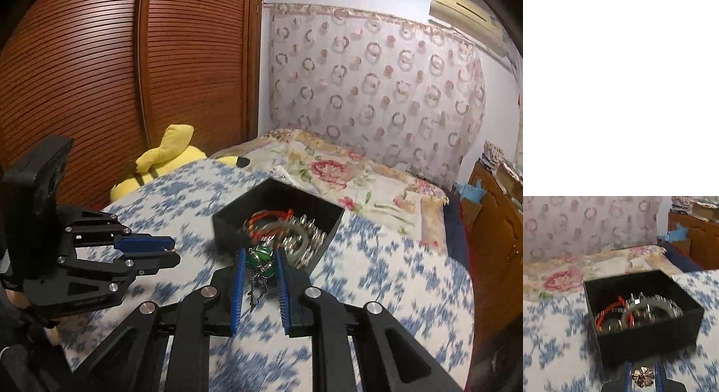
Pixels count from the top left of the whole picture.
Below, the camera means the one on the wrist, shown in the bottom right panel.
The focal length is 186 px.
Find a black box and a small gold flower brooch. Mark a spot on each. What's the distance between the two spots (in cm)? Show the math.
Black box: pixel (644, 313), depth ≈ 27.0 cm
Small gold flower brooch: pixel (643, 376), depth ≈ 12.9 cm
Difference in the image plane ≈ 5.0 cm
Depth difference = 27.0 − 12.9 = 14.1 cm
Distance = √(difference in the image plane² + depth difference²) = √(5.0² + 14.1²) = 15.0 cm
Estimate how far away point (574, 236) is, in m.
1.77
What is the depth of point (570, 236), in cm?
175.3
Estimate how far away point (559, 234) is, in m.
1.68
